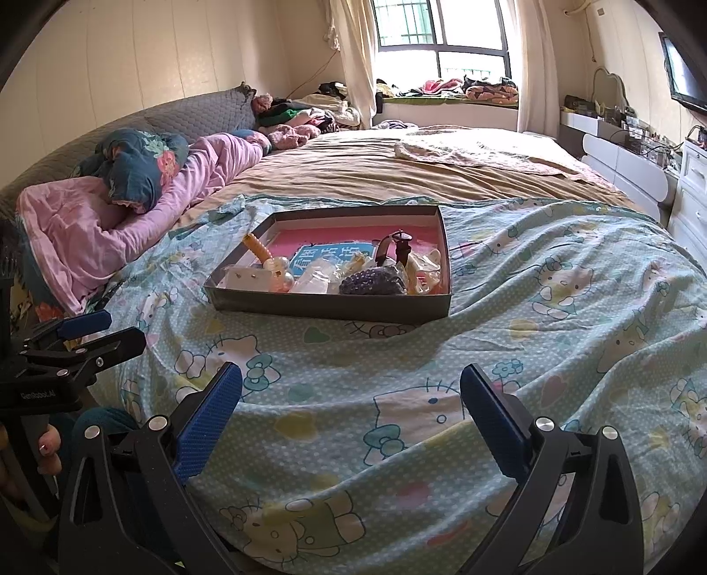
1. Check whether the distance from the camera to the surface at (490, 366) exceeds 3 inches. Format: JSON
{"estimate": true}
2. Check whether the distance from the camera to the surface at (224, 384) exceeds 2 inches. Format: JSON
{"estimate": true}
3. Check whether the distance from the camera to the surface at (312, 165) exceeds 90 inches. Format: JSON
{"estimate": false}
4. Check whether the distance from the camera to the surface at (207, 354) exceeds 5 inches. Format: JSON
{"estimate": true}
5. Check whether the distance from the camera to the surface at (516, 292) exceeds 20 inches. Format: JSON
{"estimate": false}
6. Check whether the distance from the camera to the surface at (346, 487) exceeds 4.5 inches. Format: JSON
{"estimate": true}
